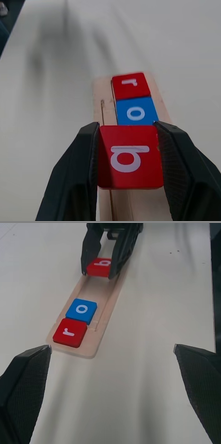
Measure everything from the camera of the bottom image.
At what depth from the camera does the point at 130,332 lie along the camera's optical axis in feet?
0.658

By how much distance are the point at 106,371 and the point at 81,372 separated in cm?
2.4

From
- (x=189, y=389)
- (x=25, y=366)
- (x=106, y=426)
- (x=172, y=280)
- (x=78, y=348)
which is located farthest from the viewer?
(x=172, y=280)

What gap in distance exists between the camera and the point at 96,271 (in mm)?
204

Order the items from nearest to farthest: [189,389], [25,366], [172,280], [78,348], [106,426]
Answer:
1. [25,366]
2. [189,389]
3. [106,426]
4. [78,348]
5. [172,280]

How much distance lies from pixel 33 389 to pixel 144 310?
0.546 ft

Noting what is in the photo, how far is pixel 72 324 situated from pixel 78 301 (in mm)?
34

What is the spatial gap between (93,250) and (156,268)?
0.305ft

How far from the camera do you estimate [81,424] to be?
0.503ft

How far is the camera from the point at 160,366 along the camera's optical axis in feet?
0.587

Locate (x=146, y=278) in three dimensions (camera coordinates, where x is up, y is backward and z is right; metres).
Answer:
(0.073, -0.245, 0.048)

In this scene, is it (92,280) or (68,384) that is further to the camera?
(92,280)

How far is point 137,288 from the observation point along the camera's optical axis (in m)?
0.236

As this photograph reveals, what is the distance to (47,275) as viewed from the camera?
259 millimetres

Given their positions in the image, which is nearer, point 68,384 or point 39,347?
point 39,347

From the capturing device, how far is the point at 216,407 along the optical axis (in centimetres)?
7.2

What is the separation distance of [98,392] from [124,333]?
6.9 cm

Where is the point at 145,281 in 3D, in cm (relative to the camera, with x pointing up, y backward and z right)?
(6.9, -24.3, 4.6)

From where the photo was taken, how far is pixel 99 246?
0.749 feet

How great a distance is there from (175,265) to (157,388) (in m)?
0.178

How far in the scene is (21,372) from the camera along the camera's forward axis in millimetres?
67

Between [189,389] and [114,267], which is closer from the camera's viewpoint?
[189,389]

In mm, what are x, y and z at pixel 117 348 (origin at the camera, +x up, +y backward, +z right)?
(-15, -191, 7)
